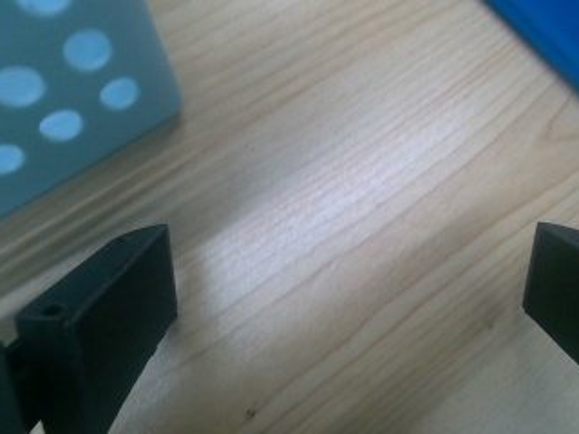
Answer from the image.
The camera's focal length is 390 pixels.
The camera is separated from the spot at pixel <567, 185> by 11.5 cm.
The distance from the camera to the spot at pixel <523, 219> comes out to 11.3 cm.
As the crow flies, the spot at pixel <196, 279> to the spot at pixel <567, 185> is 11.4 cm.
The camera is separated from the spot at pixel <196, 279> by 10.9 cm.
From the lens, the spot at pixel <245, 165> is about 11.9 cm away.
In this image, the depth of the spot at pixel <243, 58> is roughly 13.0 cm.
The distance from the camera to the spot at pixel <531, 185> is 11.6 cm.
